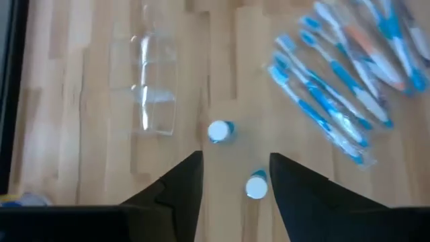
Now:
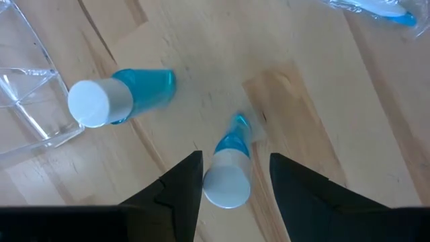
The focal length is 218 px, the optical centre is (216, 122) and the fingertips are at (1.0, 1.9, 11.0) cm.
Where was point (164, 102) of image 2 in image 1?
[228, 142]
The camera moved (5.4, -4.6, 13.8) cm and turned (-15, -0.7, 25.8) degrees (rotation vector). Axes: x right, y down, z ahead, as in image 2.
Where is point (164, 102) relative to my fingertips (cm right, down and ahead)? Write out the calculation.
In image 1: (228, 142)
Lens distortion: small
With the camera's turn undone = (228, 142) rotated by (15, 0.7, -25.8) degrees = (226, 78)
Shift in x = 226 - 164 = 62 px
Pixels from centre = 226 - 216 = 10 px
Depth = (focal length * move right - pixels from centre * move ahead) / shift = (218 * 5.4 - 10 * 13.8) / 62 = (1177.2 - 138) / 62 = 1039.2 / 62 = 16.8 cm
Right of the camera = (x - centre x) * depth / focal length = (164 - 216) * 16.8 / 218 = -4.0 cm
Down from the camera = (y - centre y) * depth / focal length = (102 - 122) * 16.8 / 218 = -1.5 cm
Offset = (right, down, depth) - fingertips = (-4.0, -1.5, 16.8) - (1.0, 1.9, 11.0) = (-5.0, -3.4, 5.8) cm
Between the fingers? no
